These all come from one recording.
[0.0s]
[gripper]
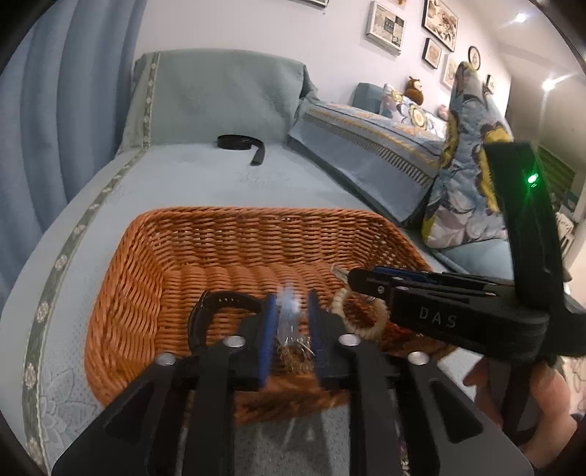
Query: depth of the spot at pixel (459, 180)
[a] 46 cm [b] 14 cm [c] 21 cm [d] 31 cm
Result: [d]
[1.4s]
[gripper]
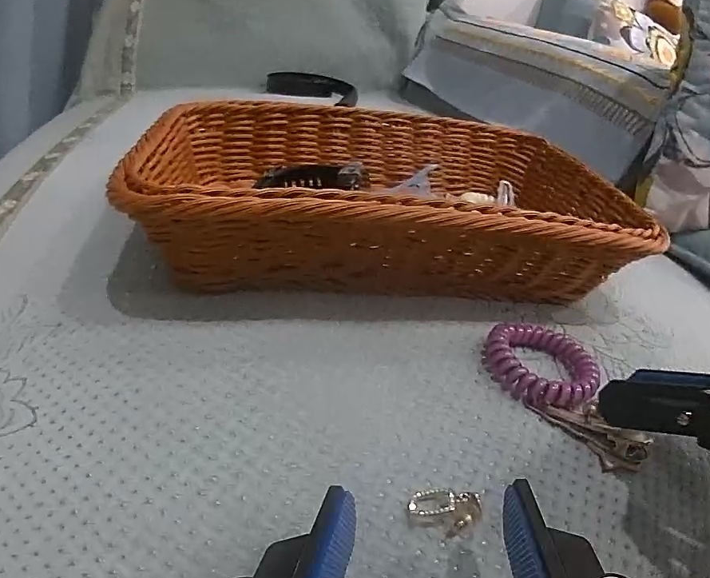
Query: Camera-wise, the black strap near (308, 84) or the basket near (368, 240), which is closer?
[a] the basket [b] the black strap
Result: [a]
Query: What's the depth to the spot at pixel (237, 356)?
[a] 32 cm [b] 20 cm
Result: [b]
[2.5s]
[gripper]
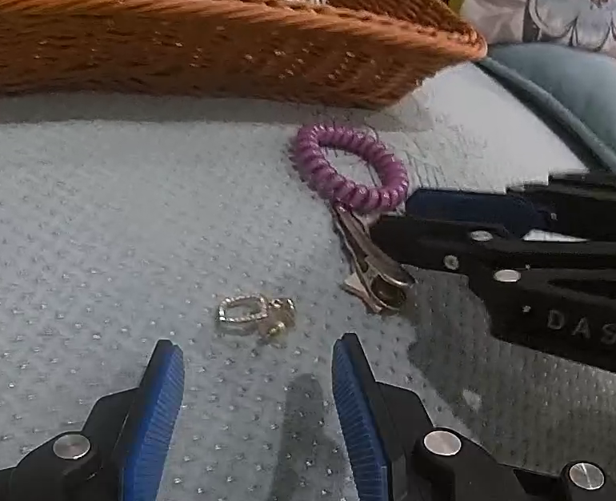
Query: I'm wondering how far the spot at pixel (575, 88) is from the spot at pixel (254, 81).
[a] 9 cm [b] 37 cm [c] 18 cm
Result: [b]
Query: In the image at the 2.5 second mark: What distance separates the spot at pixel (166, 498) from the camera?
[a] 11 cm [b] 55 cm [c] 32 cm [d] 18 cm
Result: [a]
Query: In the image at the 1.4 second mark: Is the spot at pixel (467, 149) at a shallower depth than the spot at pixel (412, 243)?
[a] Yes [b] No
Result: [b]
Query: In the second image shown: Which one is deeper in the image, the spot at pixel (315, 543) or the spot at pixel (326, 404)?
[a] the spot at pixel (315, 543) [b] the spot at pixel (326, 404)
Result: [b]
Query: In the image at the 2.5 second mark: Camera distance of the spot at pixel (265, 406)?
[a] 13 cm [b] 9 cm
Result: [a]
